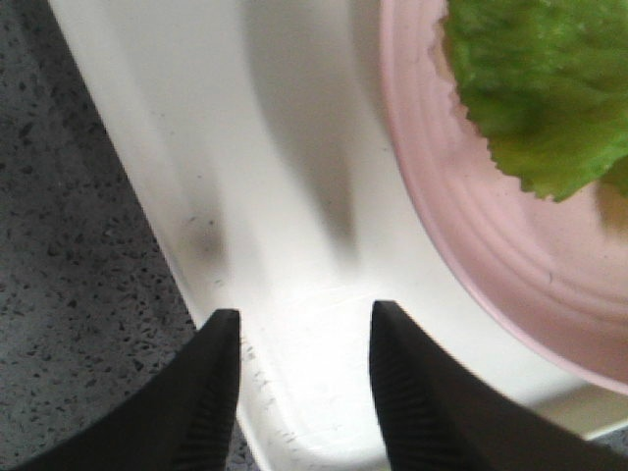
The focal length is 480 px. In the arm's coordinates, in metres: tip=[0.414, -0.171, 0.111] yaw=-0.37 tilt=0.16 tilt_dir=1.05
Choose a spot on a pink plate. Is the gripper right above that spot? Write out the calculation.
Pink plate: pixel (544, 264)
Where the gripper would land: (298, 274)
Gap right in the picture ≈ 0.078 m
Gap up in the picture ≈ 0.008 m
Picture right, in the arm's axes = (cos(yaw), sin(yaw)) = (cos(-0.37), sin(-0.37)) = (0.932, -0.362)
Picture up, in the arm's axes = (-sin(yaw), cos(yaw)) = (0.362, 0.932)
Move = gap right × picture right + gap up × picture up = 0.078 × (0.932, -0.362) + 0.008 × (0.362, 0.932) = (0.076, -0.021) m
New position = tip + move = (0.414, -0.171) + (0.076, -0.021) = (0.490, -0.192) m
Length of the move = √(0.076² + (-0.021)²) = 0.079 m
Lined up (within 0.02 m)? 0.079 ≥ 0.02, so no
